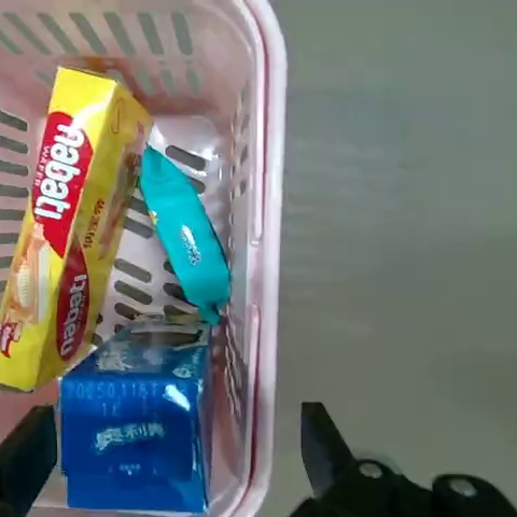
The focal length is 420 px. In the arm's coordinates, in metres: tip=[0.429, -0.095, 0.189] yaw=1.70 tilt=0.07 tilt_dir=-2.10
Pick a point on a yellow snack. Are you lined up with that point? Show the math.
Yellow snack: at (97, 126)
Spot straight below the gripper: (185, 392)
Error right in the picture ≈ -0.059 m
Error up in the picture ≈ 0.126 m
Picture right, in the arm's axes = (cos(yaw), sin(yaw)) = (cos(1.70), sin(1.70)) = (-0.129, 0.992)
Picture up, in the arm's axes = (-sin(yaw), cos(yaw)) = (-0.992, -0.129)
Move = error right * picture right + error up * picture up = -0.059 * (-0.129, 0.992) + 0.126 * (-0.992, -0.129) = (-0.117, -0.075) m
New position = tip + move = (0.429, -0.095) + (-0.117, -0.075) = (0.312, -0.170) m
Length of the move = sqrt((-0.117)^2 + (-0.075)^2) = 0.139 m
Lined up (within 0.02 m)? 0.139 >= 0.02, so no
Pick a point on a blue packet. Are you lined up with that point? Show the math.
Blue packet: at (137, 399)
Spot straight below the gripper: (185, 392)
Error right in the picture ≈ -0.019 m
Error up in the picture ≈ -0.003 m
Picture right, in the arm's axes = (cos(yaw), sin(yaw)) = (cos(1.70), sin(1.70)) = (-0.129, 0.992)
Picture up, in the arm's axes = (-sin(yaw), cos(yaw)) = (-0.992, -0.129)
Move = error right * picture right + error up * picture up = -0.019 * (-0.129, 0.992) + (-0.003) * (-0.992, -0.129) = (0.005, -0.018) m
New position = tip + move = (0.429, -0.095) + (0.005, -0.018) = (0.434, -0.113) m
Length of the move = sqrt(0.005^2 + (-0.018)^2) = 0.019 m
Lined up (within 0.02 m)? 0.019 < 0.02, so yes
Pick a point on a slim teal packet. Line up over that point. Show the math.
Slim teal packet: at (176, 209)
Spot straight below the gripper: (185, 392)
Error right in the picture ≈ -0.020 m
Error up in the picture ≈ 0.079 m
Picture right, in the arm's axes = (cos(yaw), sin(yaw)) = (cos(1.70), sin(1.70)) = (-0.129, 0.992)
Picture up, in the arm's axes = (-sin(yaw), cos(yaw)) = (-0.992, -0.129)
Move = error right * picture right + error up * picture up = -0.020 * (-0.129, 0.992) + 0.079 * (-0.992, -0.129) = (-0.076, -0.030) m
New position = tip + move = (0.429, -0.095) + (-0.076, -0.030) = (0.353, -0.125) m
Length of the move = sqrt((-0.076)^2 + (-0.030)^2) = 0.082 m
Lined up before moving (within 0.02 m)? 0.082 >= 0.02, so no
